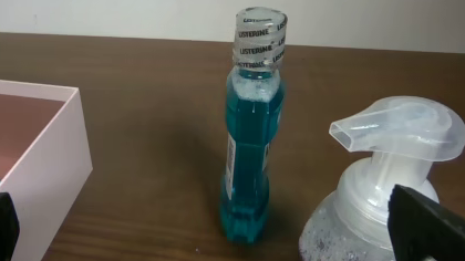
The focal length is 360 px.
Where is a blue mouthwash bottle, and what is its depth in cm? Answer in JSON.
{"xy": [254, 83], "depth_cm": 21.6}
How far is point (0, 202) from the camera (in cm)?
8.5
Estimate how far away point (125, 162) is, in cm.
36.1
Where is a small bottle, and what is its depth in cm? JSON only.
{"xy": [406, 127], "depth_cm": 13.9}
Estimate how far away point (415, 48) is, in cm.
58.8
